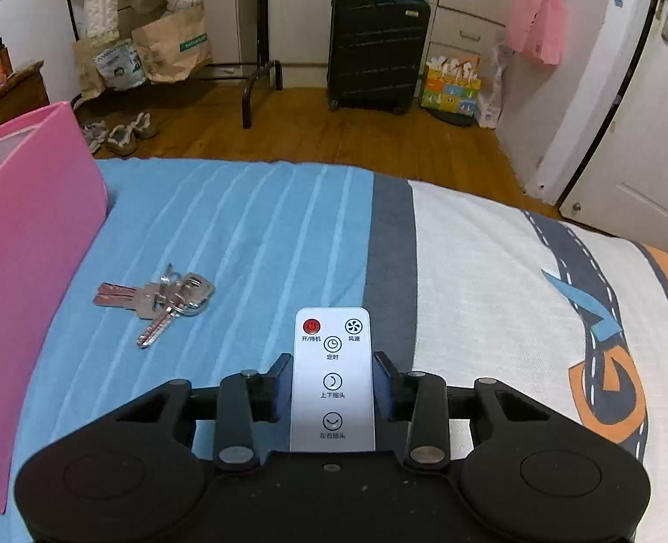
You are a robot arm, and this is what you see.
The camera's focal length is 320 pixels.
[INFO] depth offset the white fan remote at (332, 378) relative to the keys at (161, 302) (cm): -5.5
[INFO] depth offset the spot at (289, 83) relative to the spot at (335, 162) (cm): 33.2
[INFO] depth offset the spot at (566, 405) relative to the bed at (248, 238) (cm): -7.2
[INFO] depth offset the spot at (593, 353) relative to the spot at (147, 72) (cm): -81.5
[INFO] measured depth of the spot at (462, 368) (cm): 17.6
